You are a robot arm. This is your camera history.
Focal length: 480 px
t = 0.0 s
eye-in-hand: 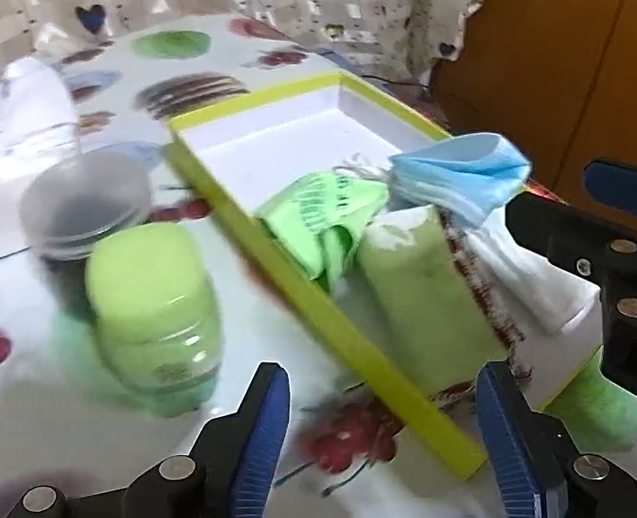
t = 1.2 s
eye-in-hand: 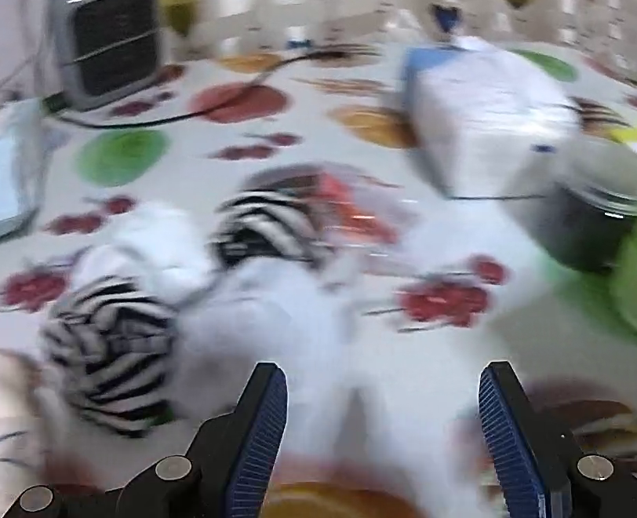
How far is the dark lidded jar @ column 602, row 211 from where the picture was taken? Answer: 22.9 cm
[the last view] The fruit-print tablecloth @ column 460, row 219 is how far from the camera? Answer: 29.6 cm
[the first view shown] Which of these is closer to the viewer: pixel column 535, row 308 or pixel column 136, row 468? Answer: pixel column 136, row 468
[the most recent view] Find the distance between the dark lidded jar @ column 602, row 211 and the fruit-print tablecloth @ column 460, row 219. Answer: 9.2 cm
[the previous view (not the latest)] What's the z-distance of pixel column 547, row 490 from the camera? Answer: 6.7 cm
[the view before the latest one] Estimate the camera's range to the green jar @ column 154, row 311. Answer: 16.9 cm
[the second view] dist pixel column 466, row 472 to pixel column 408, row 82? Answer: 29.7 cm
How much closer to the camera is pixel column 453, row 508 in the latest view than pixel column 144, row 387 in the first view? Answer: 2.9 cm
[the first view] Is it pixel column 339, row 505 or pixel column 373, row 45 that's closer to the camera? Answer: pixel column 339, row 505
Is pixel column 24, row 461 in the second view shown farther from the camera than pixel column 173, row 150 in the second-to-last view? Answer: no
